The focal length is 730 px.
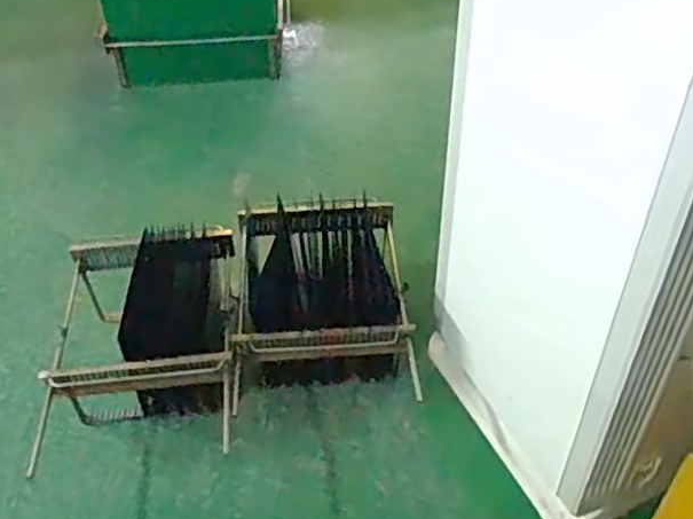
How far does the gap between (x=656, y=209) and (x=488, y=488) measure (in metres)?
0.951

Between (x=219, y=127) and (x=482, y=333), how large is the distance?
1508 millimetres

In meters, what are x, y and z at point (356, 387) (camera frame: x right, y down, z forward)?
(0.027, 0.334, 1.983)

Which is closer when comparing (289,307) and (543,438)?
(543,438)

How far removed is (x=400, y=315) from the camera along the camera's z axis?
6.050ft

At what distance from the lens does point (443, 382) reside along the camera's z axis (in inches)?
74.54

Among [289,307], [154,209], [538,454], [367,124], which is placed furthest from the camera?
[367,124]

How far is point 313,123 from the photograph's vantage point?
2.857m

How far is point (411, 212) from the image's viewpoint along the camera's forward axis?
237.1 cm

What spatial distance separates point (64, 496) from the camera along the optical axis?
1743 mm

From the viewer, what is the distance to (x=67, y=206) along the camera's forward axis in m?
2.373

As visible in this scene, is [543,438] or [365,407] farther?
[365,407]

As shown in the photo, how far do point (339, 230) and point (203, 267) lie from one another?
370 millimetres

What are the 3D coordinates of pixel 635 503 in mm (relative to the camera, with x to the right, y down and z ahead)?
(644, 539, 1689)

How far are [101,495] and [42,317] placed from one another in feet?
1.898

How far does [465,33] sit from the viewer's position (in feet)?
4.346

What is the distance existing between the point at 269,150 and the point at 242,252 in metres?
0.839

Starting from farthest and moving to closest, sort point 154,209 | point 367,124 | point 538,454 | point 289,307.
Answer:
point 367,124 > point 154,209 > point 289,307 > point 538,454

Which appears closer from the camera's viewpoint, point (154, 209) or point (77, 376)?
point (77, 376)

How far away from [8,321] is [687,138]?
1.860 meters

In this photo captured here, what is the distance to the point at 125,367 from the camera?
1.845m

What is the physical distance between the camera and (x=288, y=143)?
2747 millimetres

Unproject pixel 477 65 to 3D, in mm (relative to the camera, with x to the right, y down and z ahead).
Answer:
(242, -360, 1334)
